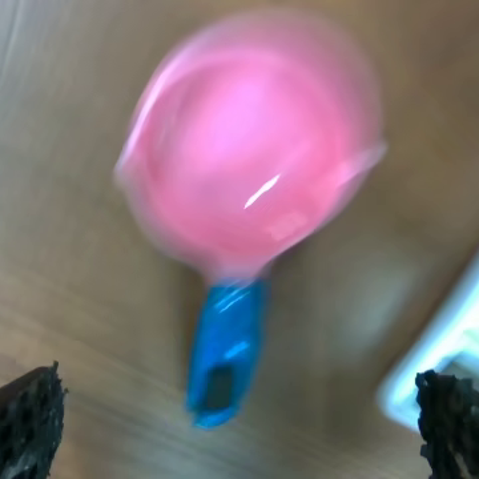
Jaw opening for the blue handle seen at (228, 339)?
~27 millimetres

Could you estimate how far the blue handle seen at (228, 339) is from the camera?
~168 millimetres

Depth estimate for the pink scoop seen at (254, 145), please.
~163 millimetres

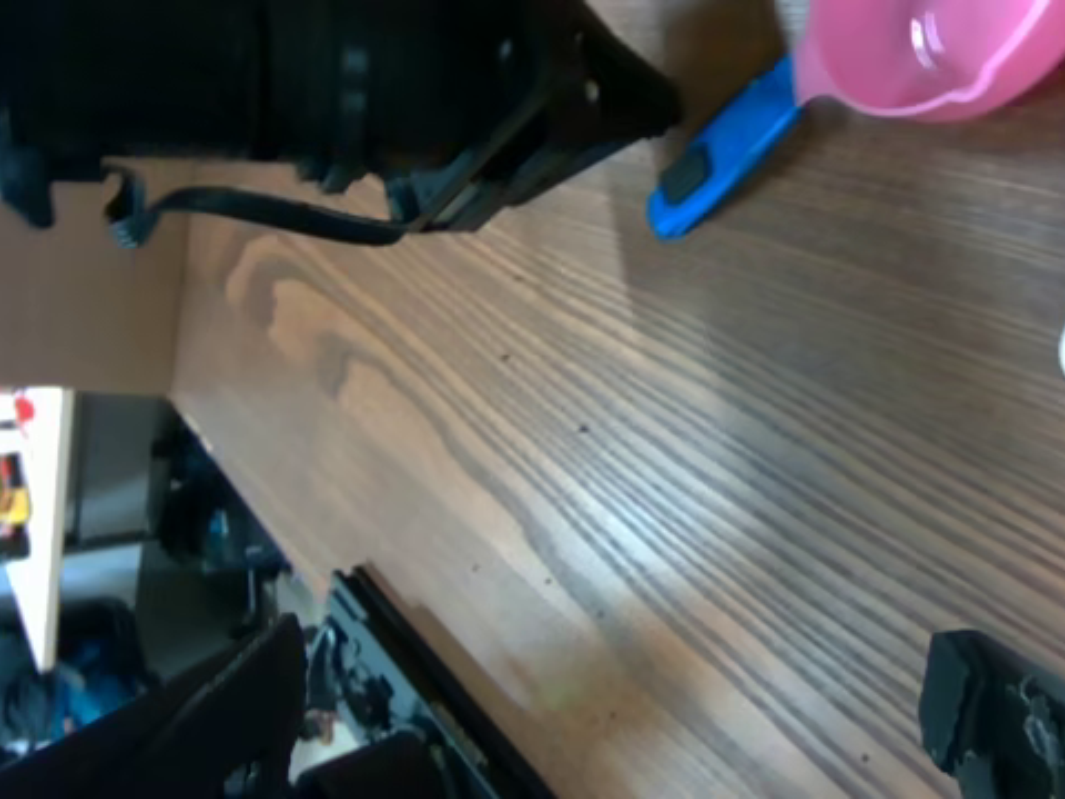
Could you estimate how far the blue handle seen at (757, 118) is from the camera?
~239 millimetres

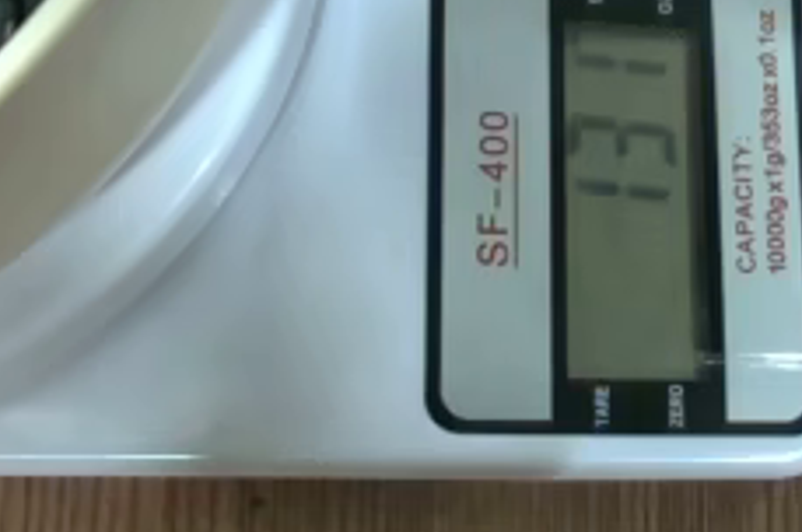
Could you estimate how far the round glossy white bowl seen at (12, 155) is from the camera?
~81 millimetres

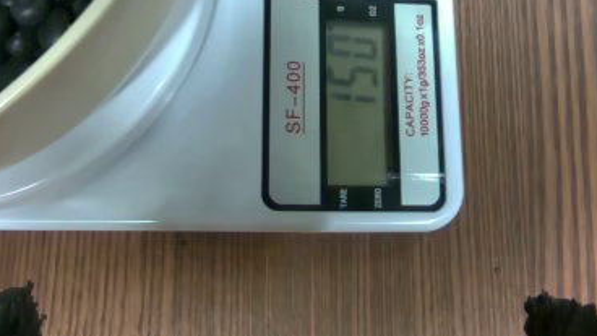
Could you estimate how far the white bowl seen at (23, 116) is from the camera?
~79 millimetres

